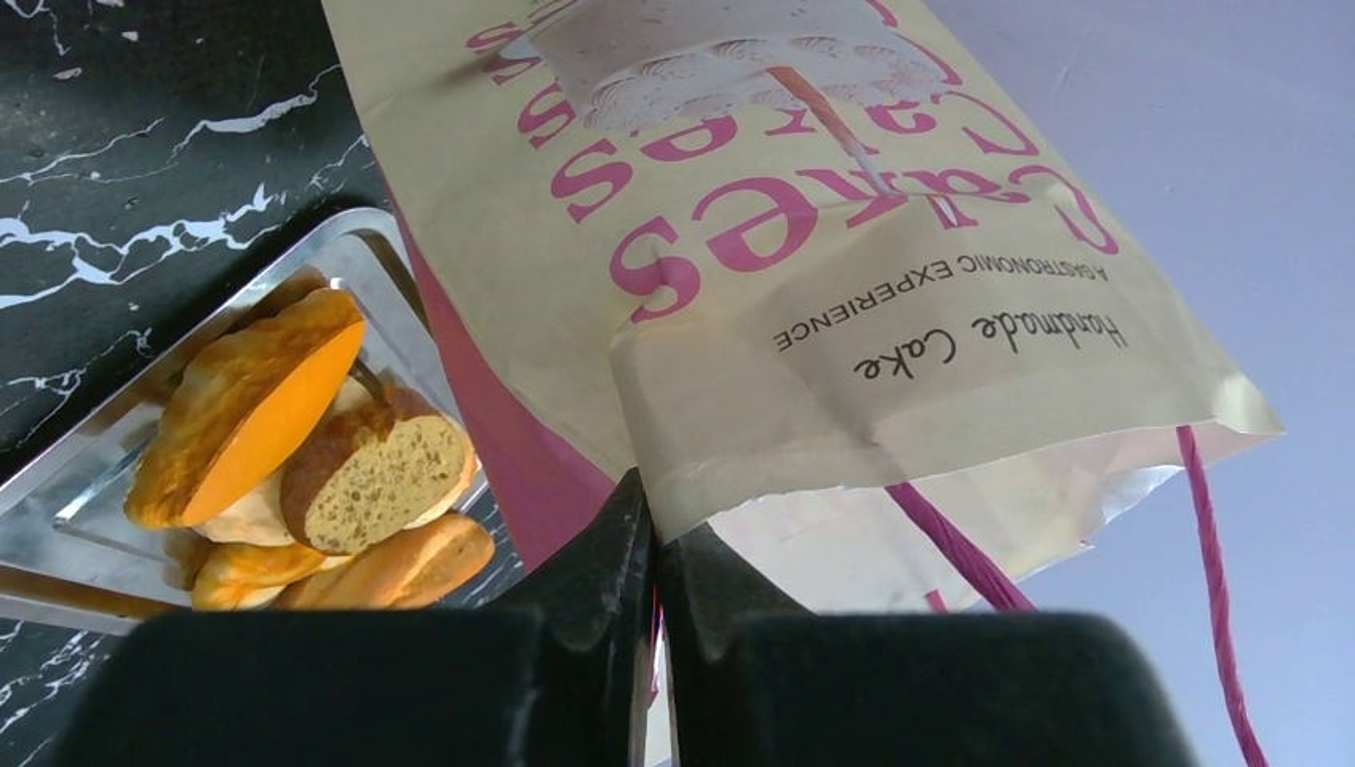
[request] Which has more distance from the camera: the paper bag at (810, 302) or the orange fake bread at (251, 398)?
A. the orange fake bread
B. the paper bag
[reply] A
